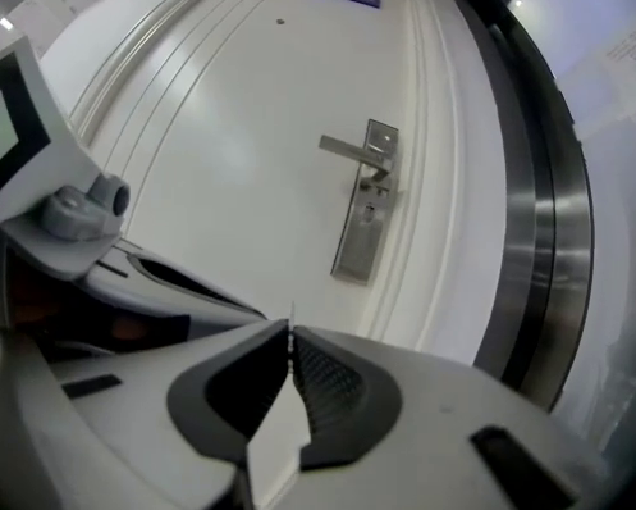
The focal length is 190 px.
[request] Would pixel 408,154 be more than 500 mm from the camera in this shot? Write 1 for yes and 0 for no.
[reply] 0
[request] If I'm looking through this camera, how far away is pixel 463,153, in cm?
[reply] 32.3 cm.
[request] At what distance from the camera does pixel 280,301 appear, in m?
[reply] 0.339 m.
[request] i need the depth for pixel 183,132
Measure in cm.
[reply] 29.6 cm.
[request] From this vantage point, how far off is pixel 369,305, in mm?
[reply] 349 mm.
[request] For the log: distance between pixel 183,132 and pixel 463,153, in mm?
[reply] 594 mm.
